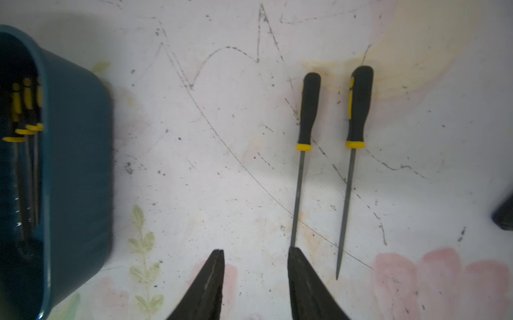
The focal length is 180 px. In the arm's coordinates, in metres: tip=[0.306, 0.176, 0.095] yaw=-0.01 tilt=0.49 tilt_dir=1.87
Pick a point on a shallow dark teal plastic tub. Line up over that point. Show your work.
Shallow dark teal plastic tub: pixel (73, 234)
Spot straight below the gripper: (268, 211)
Error right in the image ≈ -0.172 m
Error up in the image ≈ -0.017 m
Image right, in the arm's axes = (cos(yaw), sin(yaw)) = (cos(-0.01), sin(-0.01)) = (1.000, -0.010)
Image up, in the arm's axes = (-sin(yaw), cos(yaw)) = (0.010, 1.000)
Move = error right × image right + error up × image up = -0.172 × (1.000, -0.010) + (-0.017) × (0.010, 1.000) = (-0.172, -0.015) m
Target = tip + move = (0.306, 0.176) + (-0.172, -0.015) = (0.134, 0.161) m
Distance to move = √((-0.172)² + (-0.015)²) = 0.173 m
Already lined up (within 0.02 m)? 0.173 ≥ 0.02, so no
